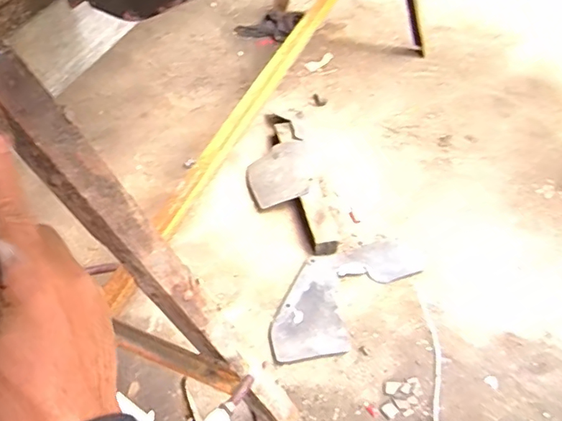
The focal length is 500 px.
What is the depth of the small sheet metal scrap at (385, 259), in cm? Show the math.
Opposite edges: (336, 270), (423, 269)
Physical span: about 16.6 cm
Apparent span = sqrt((423 - 336)^2 + (270 - 269)^2) = 87 px
Distance from the camera = focal length * physical span / apparent span = 500 * 16.6 / 87 = 95.4 cm
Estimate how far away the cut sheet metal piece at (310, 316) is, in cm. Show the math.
Opposite edges: (308, 259), (327, 356)
Physical span: about 17.6 cm
Apparent span = sqrt((327 - 308)^2 + (356 - 259)^2) = 99 px
Distance from the camera = focal length * physical span / apparent span = 500 * 17.6 / 99 = 88.9 cm
